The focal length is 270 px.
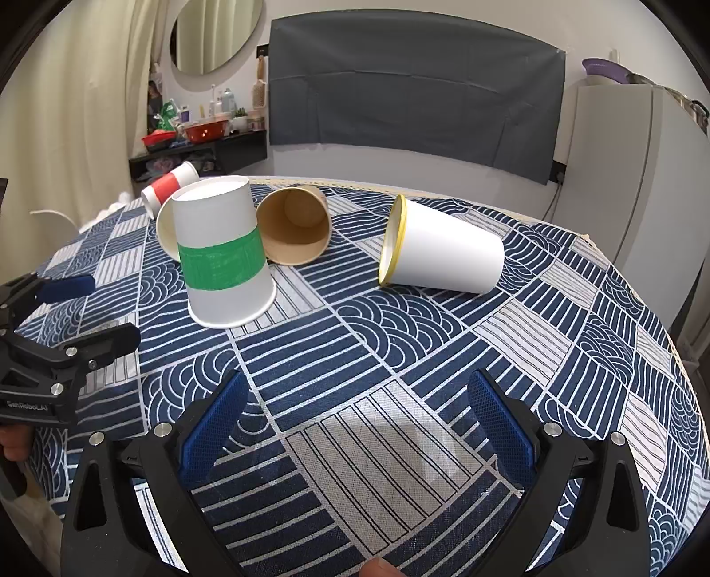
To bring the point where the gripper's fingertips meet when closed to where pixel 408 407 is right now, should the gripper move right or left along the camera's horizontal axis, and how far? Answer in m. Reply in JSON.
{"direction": "right", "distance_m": 0.028}

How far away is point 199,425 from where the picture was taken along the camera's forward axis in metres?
0.068

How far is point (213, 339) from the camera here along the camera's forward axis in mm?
165

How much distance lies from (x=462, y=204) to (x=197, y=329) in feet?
1.292

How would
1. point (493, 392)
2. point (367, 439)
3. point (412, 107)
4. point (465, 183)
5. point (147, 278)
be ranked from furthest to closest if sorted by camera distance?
1. point (465, 183)
2. point (412, 107)
3. point (147, 278)
4. point (367, 439)
5. point (493, 392)

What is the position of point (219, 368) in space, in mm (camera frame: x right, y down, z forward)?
(-82, 44, 147)

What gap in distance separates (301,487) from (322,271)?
0.173 metres

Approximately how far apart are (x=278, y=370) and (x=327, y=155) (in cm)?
103.2

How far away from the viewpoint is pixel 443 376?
0.154 meters

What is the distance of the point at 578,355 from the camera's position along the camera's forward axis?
16.4 centimetres

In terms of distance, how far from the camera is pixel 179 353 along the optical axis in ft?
0.498

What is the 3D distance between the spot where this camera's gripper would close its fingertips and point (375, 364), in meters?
0.033

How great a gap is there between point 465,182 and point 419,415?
1.006 m

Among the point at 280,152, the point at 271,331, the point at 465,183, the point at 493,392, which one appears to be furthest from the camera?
the point at 280,152

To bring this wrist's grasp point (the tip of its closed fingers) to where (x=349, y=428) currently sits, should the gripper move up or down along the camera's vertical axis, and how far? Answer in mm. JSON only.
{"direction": "down", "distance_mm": 31}

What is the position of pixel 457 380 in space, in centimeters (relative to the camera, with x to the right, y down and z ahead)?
(6.2, 5.1, 15.1)

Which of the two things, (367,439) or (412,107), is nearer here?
(367,439)

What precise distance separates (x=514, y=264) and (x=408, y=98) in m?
0.837

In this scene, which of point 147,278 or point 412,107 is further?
point 412,107

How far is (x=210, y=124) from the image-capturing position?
0.704m

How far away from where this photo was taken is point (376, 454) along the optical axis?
115mm

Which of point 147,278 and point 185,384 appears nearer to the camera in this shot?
point 185,384

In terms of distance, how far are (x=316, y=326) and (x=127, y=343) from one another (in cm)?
12.5

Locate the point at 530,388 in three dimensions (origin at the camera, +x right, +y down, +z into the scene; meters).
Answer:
(0.115, 0.061, 0.144)

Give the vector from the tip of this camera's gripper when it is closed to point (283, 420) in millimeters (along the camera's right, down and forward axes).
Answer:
(-38, 28, -3)

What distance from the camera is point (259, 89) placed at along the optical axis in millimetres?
842

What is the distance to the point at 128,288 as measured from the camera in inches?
7.83
